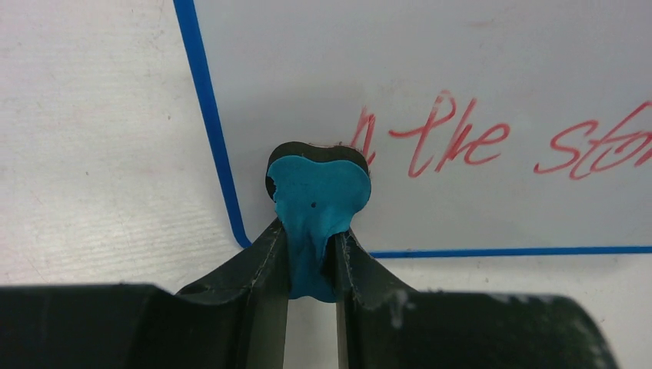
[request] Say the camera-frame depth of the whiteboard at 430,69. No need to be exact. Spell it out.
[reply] twelve centimetres
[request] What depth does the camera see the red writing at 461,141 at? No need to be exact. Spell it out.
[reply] fourteen centimetres
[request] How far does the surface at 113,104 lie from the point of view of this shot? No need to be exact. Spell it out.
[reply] seventeen centimetres
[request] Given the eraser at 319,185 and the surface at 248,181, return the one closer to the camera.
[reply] the eraser at 319,185
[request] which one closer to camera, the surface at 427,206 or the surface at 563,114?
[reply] the surface at 563,114
